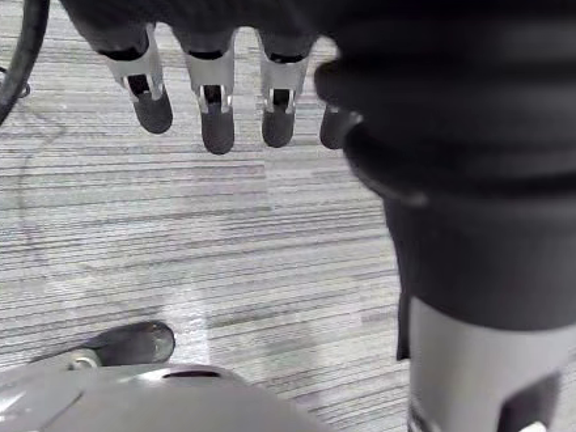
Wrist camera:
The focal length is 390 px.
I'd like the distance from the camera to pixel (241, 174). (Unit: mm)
The camera is 625mm from pixel (241, 174).

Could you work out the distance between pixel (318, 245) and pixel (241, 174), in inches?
6.8in or so.

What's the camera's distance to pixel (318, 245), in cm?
I'd estimate 65.9cm.

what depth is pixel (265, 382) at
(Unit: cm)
The camera is 59.8cm from pixel (265, 382).

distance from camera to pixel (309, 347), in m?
About 0.630m from the camera.

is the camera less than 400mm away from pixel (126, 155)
No.

